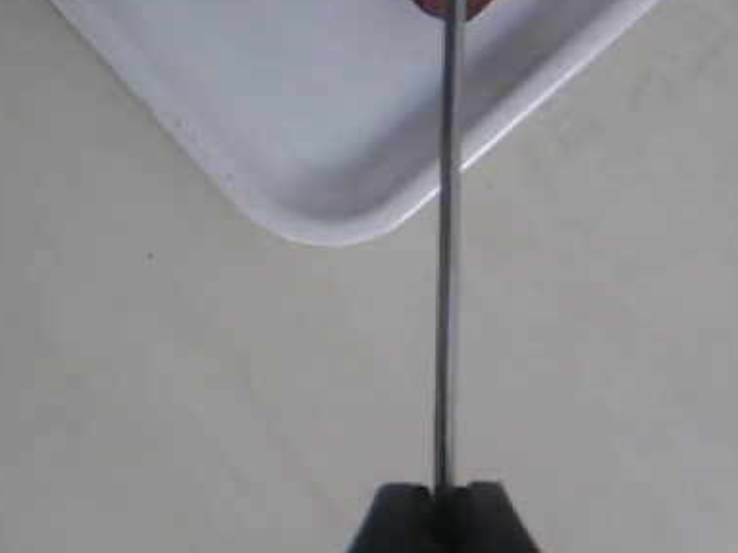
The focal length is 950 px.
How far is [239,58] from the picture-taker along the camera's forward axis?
24.1cm

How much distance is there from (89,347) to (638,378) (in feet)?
0.47

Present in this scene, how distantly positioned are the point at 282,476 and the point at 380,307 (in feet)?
0.17

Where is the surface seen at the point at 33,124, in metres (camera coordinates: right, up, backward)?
(-0.085, 0.039, -0.251)

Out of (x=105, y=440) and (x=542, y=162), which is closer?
(x=542, y=162)

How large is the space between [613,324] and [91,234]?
0.14 m

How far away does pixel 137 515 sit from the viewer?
259mm

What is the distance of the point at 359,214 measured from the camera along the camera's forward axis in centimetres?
23.5

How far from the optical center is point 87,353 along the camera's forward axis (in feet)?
0.84

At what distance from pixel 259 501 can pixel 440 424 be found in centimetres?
5.3

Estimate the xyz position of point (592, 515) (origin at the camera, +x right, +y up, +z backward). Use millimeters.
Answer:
(58, -62, -244)

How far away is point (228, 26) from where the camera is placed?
0.24 m

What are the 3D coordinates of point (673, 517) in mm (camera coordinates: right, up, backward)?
(79, -62, -242)

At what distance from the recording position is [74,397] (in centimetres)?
25.8

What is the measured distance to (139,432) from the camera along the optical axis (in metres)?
0.26

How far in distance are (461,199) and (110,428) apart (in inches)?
4.37

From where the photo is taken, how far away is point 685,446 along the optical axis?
239 mm

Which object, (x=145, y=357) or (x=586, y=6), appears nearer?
(x=586, y=6)

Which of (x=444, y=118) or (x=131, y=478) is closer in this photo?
(x=444, y=118)

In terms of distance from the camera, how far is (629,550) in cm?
24.4

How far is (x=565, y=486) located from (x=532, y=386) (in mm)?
28
